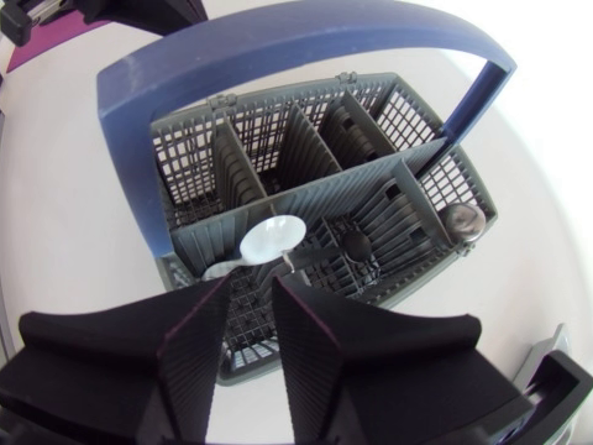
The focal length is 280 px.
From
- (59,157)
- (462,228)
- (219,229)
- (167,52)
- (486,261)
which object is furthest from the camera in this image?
(486,261)

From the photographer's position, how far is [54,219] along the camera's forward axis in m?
0.21

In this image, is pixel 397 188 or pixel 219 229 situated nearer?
pixel 219 229

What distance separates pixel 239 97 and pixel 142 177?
128 millimetres

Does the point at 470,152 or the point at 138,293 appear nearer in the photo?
the point at 138,293

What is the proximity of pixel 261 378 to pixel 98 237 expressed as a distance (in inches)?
7.81

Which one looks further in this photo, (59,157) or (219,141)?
(59,157)

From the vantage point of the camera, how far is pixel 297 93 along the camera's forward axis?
19.6 centimetres

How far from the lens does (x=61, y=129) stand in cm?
25.0

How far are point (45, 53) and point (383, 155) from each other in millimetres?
606

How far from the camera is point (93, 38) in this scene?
1.072ft

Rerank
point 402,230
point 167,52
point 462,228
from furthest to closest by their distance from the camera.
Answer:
1. point 402,230
2. point 462,228
3. point 167,52

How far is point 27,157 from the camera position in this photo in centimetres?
22.4

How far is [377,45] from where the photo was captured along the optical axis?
7.0 centimetres

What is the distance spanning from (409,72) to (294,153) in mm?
372

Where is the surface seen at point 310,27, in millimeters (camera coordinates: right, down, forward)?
(6, -50, 60)

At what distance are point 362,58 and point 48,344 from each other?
0.51m

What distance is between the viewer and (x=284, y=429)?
195 mm

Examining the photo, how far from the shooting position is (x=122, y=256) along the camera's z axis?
0.22m

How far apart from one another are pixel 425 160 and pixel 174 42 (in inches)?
8.34

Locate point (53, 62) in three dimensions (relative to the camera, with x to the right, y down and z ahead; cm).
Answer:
(-41.3, -28.1, 29.0)

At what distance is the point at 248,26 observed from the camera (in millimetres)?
59

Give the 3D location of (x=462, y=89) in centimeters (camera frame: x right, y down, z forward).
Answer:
(36.1, -26.6, 46.7)
